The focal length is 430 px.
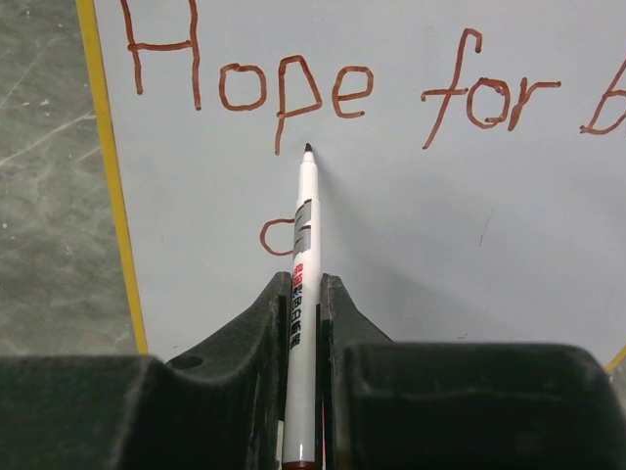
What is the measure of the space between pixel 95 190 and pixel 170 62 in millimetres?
201

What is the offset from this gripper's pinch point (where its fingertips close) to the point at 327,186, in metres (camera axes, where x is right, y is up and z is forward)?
(0.008, 0.042, 0.058)

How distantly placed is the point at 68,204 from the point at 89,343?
0.106 m

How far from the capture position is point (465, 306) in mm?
266

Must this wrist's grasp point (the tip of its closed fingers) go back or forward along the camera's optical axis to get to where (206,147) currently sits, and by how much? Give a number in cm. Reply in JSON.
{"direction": "forward", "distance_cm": 4.2}

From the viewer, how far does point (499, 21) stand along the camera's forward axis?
165 mm

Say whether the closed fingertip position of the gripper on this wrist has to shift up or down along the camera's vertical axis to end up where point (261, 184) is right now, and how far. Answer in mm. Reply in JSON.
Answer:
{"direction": "up", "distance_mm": 42}

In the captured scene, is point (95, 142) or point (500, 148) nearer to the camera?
point (500, 148)

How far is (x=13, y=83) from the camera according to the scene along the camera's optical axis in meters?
0.342

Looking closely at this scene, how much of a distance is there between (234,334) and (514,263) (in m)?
0.203

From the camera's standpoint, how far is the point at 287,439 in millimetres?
99

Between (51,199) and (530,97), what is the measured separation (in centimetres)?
32.9

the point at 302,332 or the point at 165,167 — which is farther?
the point at 165,167

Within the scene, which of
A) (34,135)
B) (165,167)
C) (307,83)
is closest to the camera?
(307,83)

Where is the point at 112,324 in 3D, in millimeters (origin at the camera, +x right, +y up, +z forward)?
(-145, -65, 313)

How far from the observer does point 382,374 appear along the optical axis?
33mm

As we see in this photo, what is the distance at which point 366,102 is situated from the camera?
0.183m

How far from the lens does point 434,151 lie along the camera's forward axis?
198 mm

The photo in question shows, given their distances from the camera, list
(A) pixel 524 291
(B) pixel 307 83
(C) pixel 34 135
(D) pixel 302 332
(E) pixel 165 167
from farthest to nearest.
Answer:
1. (C) pixel 34 135
2. (A) pixel 524 291
3. (E) pixel 165 167
4. (B) pixel 307 83
5. (D) pixel 302 332

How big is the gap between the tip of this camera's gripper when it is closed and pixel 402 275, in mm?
111

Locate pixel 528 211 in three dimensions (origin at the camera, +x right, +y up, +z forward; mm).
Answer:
(116, 12, 223)

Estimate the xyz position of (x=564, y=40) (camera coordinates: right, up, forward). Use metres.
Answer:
(0.104, 0.080, 0.170)

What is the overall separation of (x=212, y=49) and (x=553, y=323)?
0.877ft

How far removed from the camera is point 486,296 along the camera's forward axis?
26.1cm

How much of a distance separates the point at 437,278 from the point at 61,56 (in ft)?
1.137

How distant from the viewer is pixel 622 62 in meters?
0.177

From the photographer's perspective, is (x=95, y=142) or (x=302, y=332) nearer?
(x=302, y=332)
